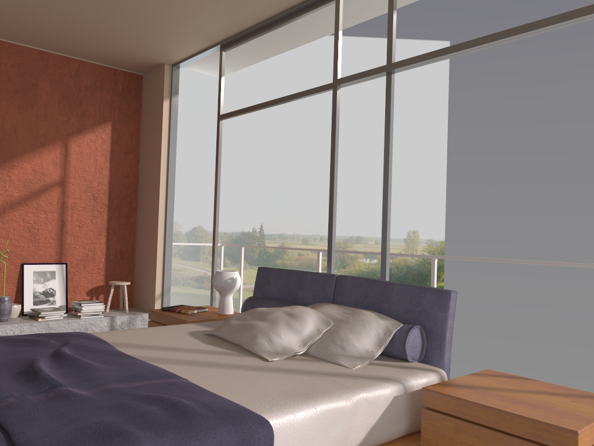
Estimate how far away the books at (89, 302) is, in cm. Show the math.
Opposite edges: (71, 303), (103, 302)
Real span ≈ 34.3 cm
Apparent span = √((103 - 71)² + (303 - 302)²) = 32 px
Focal length ≈ 510 px
Depth = focal length × real span / apparent span = 510 × 34.3 / 32 = 546.7 cm
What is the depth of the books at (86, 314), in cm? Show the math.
Opposite edges: (72, 314), (104, 314)
Real span ≈ 34.6 cm
Apparent span = 104 - 72 = 32 px
Depth = focal length × real span / apparent span = 510 × 34.6 / 32 = 551.4 cm
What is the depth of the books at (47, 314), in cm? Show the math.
Opposite edges: (28, 314), (65, 313)
Real span ≈ 37.9 cm
Apparent span = √((65 - 28)² + (314 - 313)²) = 37 px
Depth = focal length × real span / apparent span = 510 × 37.9 / 37 = 522.4 cm
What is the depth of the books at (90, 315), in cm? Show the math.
Opposite edges: (72, 315), (104, 315)
Real span ≈ 34.5 cm
Apparent span = 104 - 72 = 32 px
Depth = focal length × real span / apparent span = 510 × 34.5 / 32 = 549.8 cm
